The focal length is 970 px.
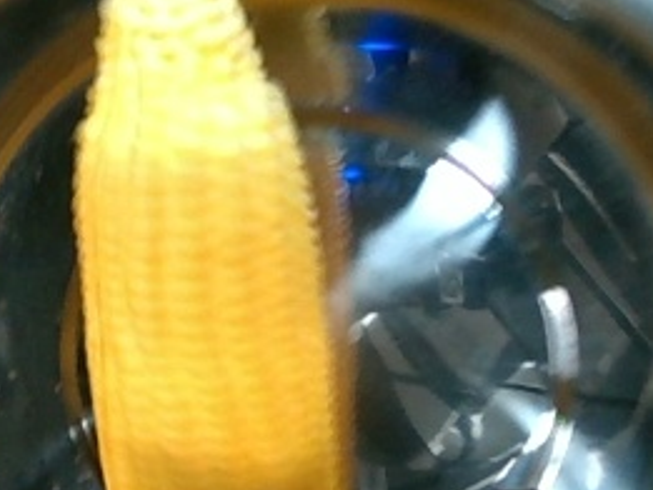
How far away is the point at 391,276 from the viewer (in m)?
0.226

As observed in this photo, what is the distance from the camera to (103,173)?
0.528 ft

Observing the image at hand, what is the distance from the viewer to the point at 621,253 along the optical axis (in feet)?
0.694

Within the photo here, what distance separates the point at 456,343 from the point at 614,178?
53 mm

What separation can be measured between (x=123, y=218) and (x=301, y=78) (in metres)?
0.059

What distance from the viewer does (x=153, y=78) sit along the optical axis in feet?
0.513

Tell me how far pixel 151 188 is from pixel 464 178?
85 mm

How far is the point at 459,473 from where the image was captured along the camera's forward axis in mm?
230

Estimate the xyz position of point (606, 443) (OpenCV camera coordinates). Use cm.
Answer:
(6.2, 4.3, 22.0)

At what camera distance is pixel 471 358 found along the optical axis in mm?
228

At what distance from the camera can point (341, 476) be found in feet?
0.616

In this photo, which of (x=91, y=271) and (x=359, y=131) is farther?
(x=359, y=131)

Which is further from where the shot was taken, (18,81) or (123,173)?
(18,81)

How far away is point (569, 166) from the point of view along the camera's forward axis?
0.209 meters

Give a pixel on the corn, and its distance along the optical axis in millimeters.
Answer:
[213,383], 169 millimeters

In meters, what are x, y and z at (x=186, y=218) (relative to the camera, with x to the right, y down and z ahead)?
(-0.023, -0.005, 0.160)

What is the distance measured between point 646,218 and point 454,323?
1.95 inches

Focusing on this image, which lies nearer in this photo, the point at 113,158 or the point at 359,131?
the point at 113,158
